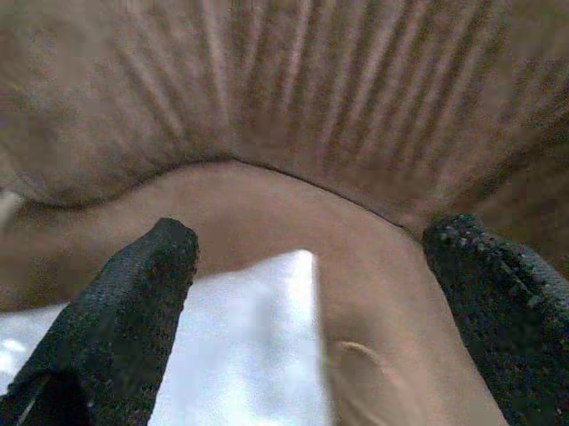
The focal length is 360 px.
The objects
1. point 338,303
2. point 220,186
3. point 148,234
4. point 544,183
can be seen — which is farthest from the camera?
point 220,186

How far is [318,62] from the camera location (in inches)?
17.16

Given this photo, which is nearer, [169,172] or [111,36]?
[111,36]

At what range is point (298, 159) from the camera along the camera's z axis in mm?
531

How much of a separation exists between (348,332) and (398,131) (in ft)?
0.834

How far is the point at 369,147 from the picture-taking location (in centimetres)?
47.7

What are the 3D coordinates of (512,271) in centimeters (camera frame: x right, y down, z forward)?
(4.6, 1.1, 7.0)

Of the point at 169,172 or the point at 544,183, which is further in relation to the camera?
the point at 169,172

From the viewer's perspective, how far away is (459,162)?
43.4cm

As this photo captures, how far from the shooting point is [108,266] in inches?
2.96

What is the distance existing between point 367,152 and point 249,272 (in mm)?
261

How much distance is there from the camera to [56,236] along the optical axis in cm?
46.5

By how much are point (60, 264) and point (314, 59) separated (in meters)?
0.395

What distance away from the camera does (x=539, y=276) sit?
0.216ft

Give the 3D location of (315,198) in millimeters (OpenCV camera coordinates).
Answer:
(56, -21, 554)

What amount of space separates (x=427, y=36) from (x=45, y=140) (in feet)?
1.419

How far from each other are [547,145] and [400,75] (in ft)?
0.562

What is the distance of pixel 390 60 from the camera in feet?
1.361

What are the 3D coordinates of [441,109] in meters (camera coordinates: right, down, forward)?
(0.190, -0.119, 0.417)

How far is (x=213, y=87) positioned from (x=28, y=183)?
0.248 meters

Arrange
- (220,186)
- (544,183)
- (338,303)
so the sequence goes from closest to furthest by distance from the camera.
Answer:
(544,183) < (338,303) < (220,186)

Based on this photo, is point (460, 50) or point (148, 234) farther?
point (460, 50)

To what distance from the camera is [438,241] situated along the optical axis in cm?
9.4
